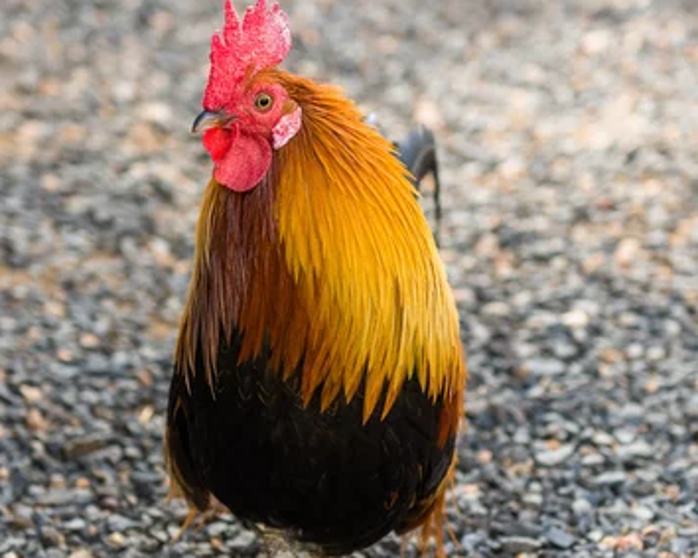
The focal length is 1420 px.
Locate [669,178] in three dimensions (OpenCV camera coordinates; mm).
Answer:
(1444, -454, 6453)

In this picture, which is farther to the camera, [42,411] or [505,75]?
[505,75]

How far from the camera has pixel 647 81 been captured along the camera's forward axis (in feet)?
23.9

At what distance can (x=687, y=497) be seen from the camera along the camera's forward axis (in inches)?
180

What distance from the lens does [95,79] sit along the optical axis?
7215mm

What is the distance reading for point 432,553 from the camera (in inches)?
176

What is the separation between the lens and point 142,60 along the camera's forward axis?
7427mm

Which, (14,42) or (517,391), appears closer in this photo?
(517,391)

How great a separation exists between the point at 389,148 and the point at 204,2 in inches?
187

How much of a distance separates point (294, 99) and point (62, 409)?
1947mm

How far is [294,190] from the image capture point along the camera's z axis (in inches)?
133

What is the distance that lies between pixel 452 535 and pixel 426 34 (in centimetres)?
403

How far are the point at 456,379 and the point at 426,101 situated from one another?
11.9ft

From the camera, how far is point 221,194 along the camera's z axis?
3.50 metres

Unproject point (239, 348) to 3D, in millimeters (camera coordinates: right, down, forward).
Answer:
(-271, 171, 3493)

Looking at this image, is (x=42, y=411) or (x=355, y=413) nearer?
(x=355, y=413)

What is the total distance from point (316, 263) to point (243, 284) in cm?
20

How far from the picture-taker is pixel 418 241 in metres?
3.57

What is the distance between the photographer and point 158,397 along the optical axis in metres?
5.03

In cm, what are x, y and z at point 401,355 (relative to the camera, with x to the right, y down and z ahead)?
(13, 19, 353)

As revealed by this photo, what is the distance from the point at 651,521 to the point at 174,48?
4.13 metres

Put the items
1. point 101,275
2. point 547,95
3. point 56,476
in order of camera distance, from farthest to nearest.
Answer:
point 547,95
point 101,275
point 56,476

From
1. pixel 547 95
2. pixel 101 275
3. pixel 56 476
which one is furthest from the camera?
pixel 547 95
